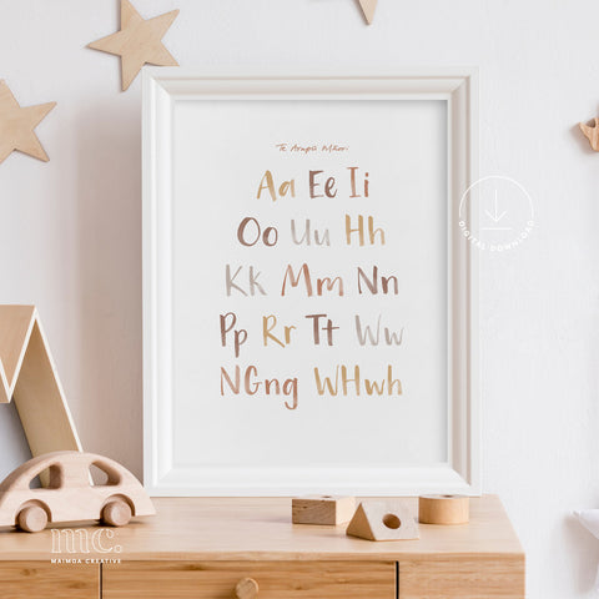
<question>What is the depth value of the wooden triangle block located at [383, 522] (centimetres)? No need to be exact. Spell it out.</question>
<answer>one hundred twenty-six centimetres</answer>
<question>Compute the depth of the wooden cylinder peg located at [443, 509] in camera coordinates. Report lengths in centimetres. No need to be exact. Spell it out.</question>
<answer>one hundred thirty-one centimetres</answer>
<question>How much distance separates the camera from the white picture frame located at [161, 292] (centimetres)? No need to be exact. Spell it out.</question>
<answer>one hundred forty-five centimetres</answer>
